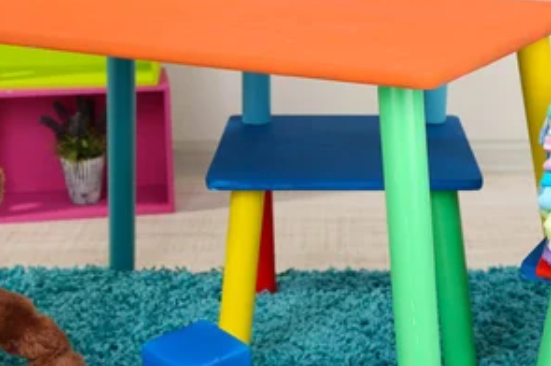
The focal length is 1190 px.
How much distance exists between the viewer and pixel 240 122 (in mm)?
1686

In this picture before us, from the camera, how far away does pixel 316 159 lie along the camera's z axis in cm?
150

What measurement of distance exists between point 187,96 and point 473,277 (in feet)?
2.99

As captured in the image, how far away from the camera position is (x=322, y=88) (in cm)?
256

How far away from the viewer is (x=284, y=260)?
6.84 ft

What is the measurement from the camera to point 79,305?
1.82 metres

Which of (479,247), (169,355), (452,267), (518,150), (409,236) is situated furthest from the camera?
(518,150)

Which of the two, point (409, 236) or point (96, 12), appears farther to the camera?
point (96, 12)

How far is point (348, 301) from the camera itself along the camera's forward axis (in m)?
1.83

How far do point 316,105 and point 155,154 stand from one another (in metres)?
0.37

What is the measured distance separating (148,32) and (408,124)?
33 centimetres

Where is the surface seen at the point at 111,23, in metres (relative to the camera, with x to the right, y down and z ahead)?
(-0.17, -0.17, 1.28)

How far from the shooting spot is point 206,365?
1242mm

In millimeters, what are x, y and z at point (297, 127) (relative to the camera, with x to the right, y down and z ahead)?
(31, -77, 1654)

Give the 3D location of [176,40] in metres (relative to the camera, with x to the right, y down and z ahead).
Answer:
(-0.10, -0.14, 1.18)

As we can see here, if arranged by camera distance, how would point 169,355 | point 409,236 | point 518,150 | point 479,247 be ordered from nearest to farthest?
point 409,236, point 169,355, point 479,247, point 518,150

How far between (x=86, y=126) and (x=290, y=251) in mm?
512

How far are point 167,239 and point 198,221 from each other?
5.0 inches

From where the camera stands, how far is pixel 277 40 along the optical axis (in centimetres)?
117

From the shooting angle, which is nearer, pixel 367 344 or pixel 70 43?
pixel 70 43

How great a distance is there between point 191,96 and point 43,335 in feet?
4.00

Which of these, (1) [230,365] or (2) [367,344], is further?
(2) [367,344]

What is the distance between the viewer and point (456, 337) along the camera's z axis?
1556mm
